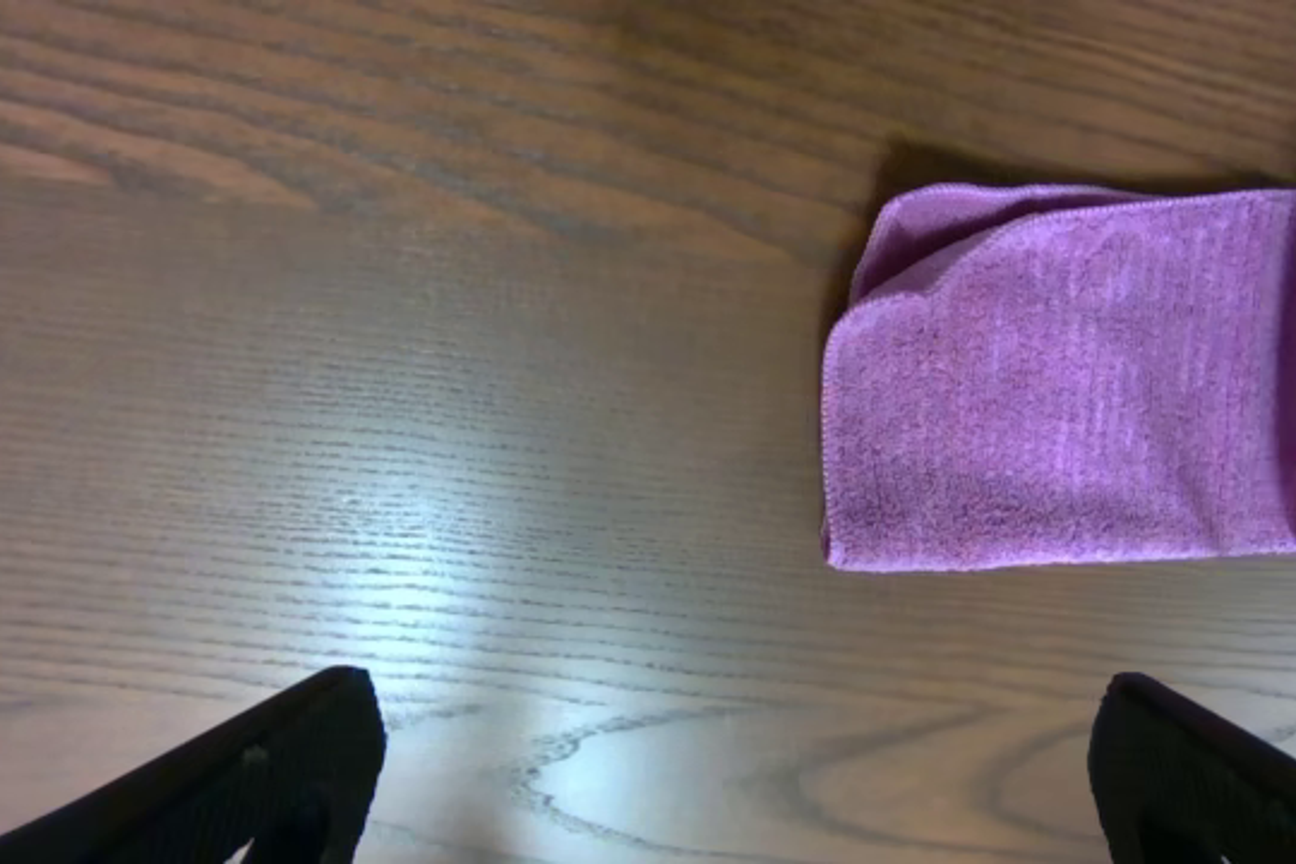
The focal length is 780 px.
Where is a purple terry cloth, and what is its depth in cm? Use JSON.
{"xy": [1119, 361], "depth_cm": 30.1}
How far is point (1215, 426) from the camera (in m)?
0.315
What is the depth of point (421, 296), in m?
0.263
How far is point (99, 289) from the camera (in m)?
0.246
